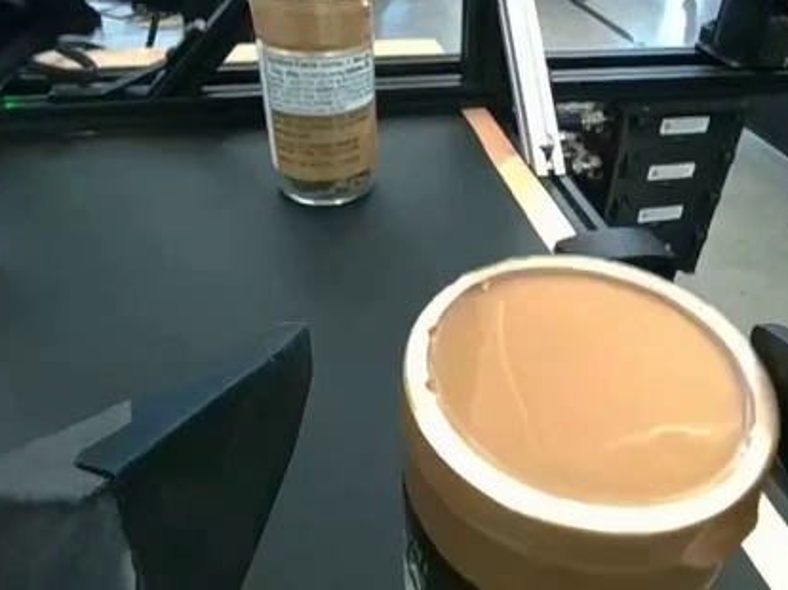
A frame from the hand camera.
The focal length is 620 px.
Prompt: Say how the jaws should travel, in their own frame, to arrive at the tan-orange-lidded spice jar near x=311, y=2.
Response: 84 mm to the left, 67 mm up, 207 mm forward

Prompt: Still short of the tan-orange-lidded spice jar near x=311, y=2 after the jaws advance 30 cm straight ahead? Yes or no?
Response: no

